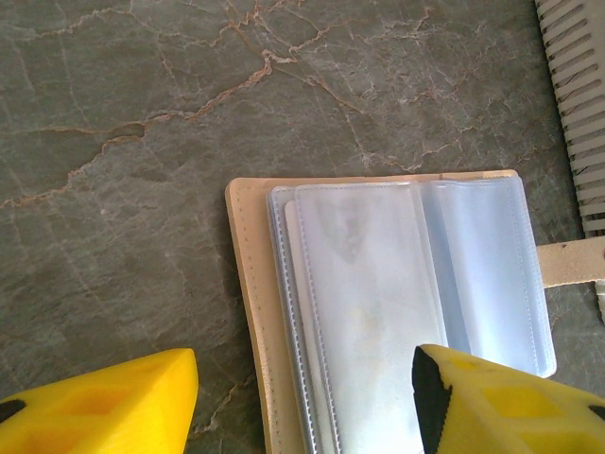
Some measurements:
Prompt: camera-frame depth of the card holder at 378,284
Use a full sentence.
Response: The card holder at 378,284 is at a depth of 12.9 cm.

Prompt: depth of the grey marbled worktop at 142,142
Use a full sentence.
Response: The grey marbled worktop at 142,142 is at a depth of 10.8 cm.

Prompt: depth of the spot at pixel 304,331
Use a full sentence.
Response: The spot at pixel 304,331 is at a depth of 11.1 cm.

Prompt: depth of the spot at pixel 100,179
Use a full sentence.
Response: The spot at pixel 100,179 is at a depth of 10.1 cm.

